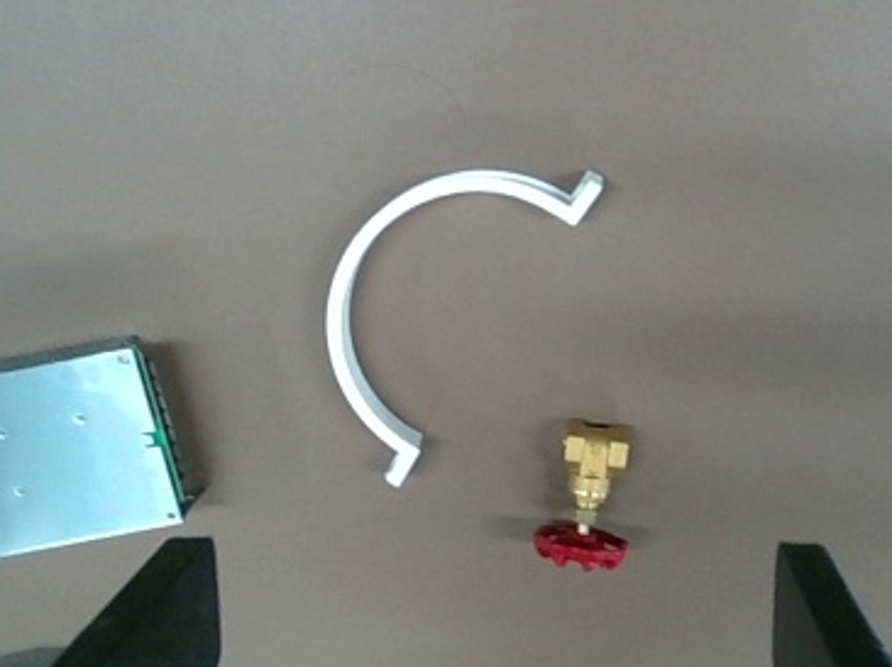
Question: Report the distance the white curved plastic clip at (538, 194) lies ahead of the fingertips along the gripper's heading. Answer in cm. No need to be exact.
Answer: Something like 33 cm.

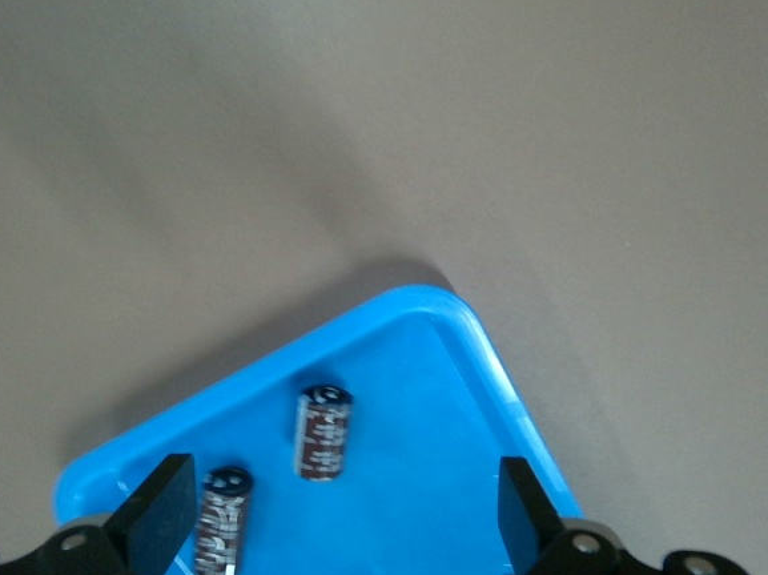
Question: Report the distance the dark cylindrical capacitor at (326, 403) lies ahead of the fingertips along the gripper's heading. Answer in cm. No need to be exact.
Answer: Something like 11 cm.

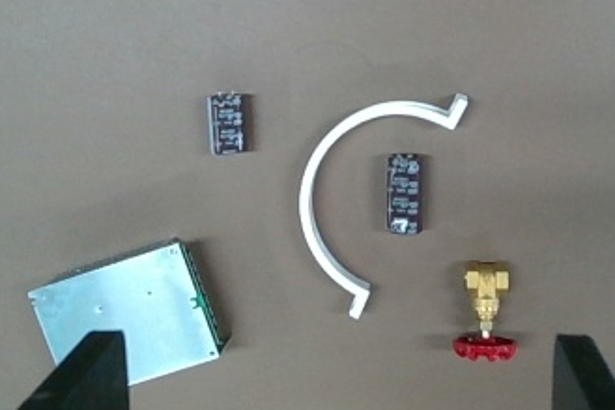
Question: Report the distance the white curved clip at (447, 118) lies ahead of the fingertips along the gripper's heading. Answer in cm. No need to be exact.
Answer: Something like 41 cm.

